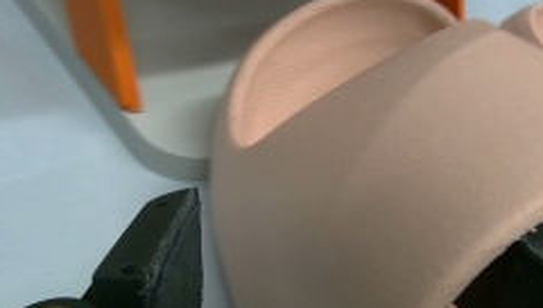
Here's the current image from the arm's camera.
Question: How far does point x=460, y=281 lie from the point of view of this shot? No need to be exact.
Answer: approximately 3 inches

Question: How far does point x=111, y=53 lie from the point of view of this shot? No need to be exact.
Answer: approximately 7 inches

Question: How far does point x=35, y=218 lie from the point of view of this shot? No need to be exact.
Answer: approximately 6 inches

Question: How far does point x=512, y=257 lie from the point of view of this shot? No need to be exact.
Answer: approximately 3 inches

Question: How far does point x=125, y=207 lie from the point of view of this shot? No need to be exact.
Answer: approximately 6 inches

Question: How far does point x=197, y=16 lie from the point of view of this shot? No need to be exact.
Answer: approximately 10 inches

